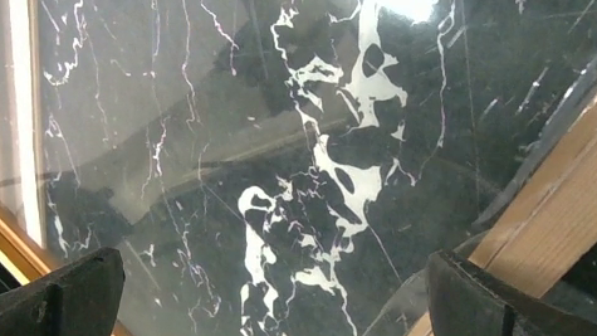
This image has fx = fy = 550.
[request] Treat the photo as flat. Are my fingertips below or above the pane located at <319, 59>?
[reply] Below
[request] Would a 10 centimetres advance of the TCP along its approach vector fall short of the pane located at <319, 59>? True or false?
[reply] False
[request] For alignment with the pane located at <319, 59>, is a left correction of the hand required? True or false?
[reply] False
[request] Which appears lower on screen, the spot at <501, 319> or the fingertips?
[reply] The spot at <501, 319>
